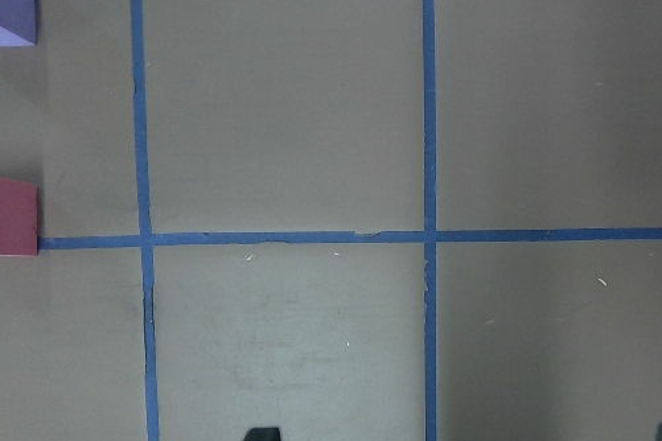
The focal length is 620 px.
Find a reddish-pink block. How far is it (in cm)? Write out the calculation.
Position in the image: (11, 197)
Endpoints: (13, 181), (13, 255)
Size in pixels = 255 - 181 = 74 px
Real size ~ 5.7 cm
Depth = focal length * real size / size in pixels = 620 * 5.7 / 74 = 47.8 cm
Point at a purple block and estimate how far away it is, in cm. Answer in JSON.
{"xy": [8, 27], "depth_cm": 46.8}
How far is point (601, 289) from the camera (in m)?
0.52
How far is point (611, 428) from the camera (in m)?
0.53
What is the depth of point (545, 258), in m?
0.52
